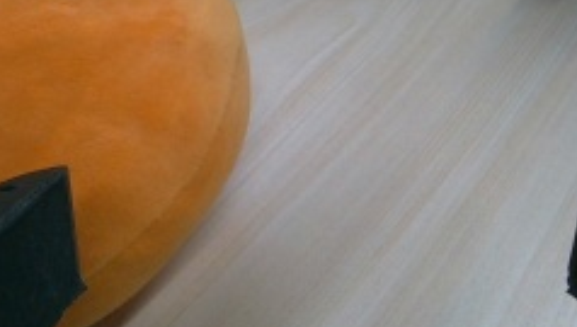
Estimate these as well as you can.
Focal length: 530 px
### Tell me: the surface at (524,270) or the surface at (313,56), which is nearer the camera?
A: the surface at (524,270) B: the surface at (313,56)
A

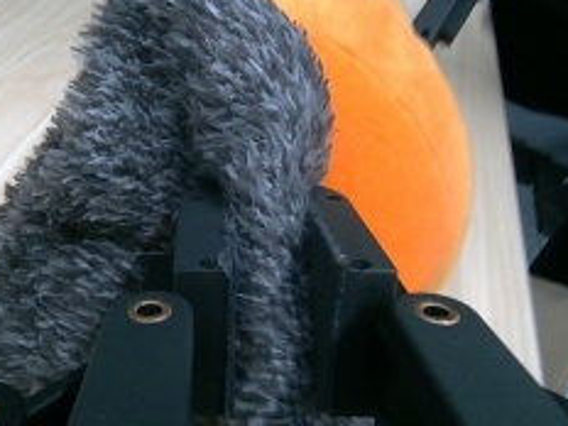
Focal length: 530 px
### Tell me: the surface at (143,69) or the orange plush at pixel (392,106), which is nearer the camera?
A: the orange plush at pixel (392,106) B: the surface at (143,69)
B

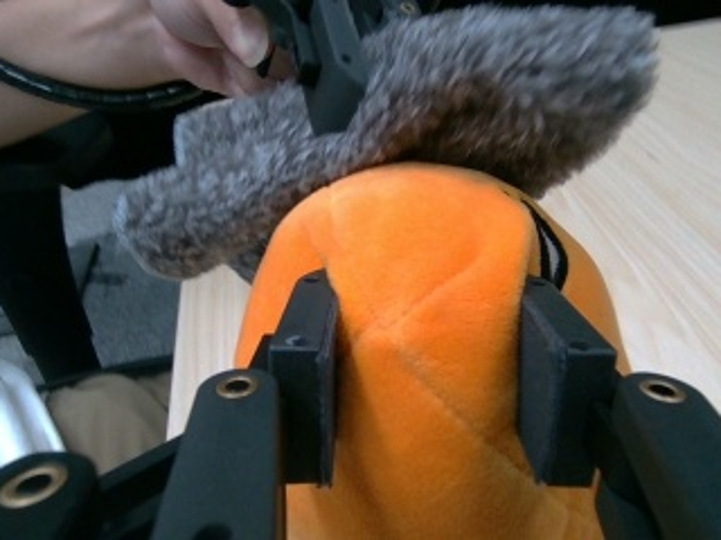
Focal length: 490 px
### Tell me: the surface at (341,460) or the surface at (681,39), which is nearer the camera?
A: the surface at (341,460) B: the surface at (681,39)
A

